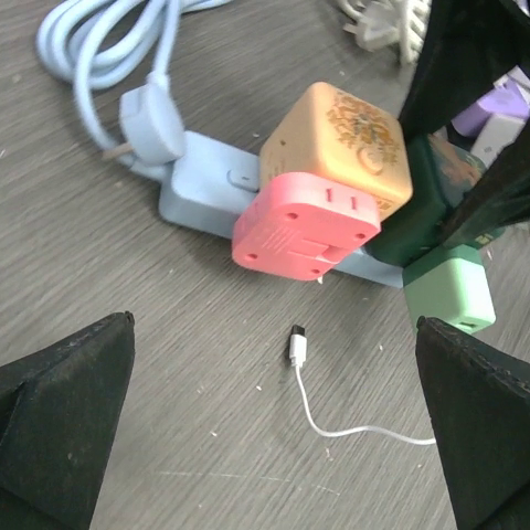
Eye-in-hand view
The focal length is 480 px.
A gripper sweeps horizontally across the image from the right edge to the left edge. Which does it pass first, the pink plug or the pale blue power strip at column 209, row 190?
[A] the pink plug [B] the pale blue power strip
A
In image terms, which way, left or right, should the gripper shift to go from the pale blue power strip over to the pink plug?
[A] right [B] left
A
